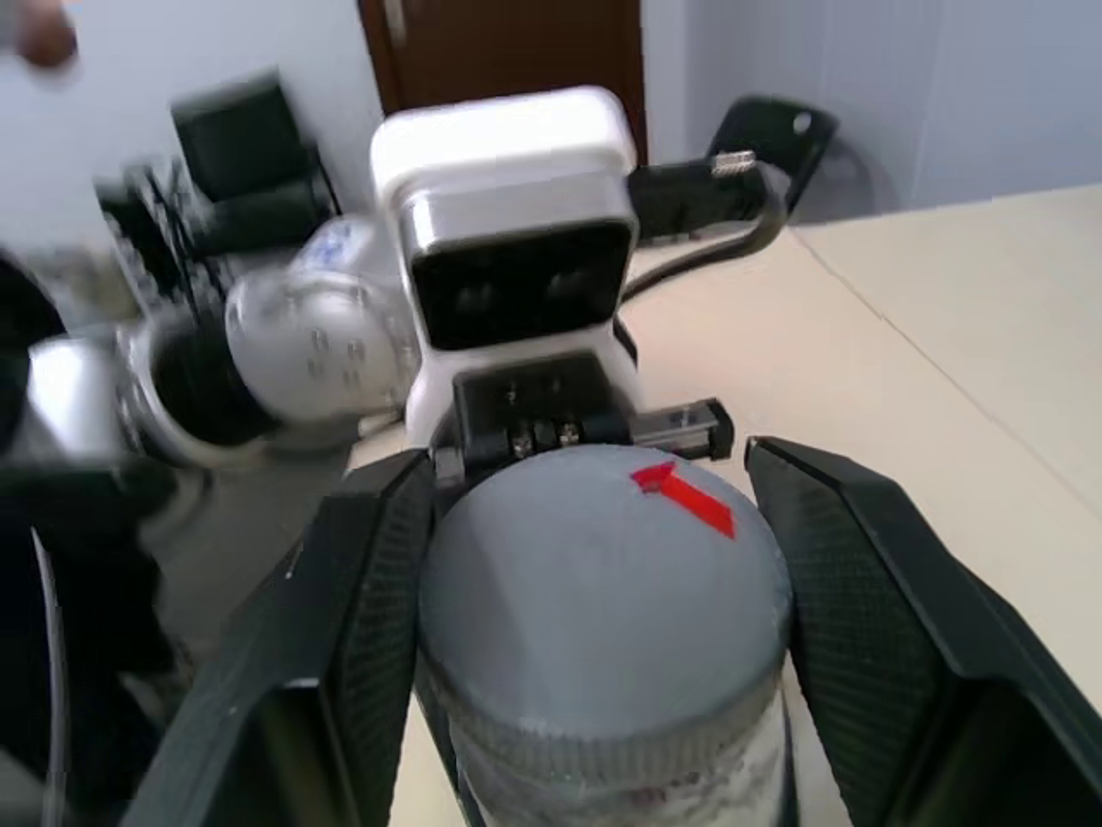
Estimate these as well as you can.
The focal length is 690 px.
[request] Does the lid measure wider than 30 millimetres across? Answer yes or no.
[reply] yes
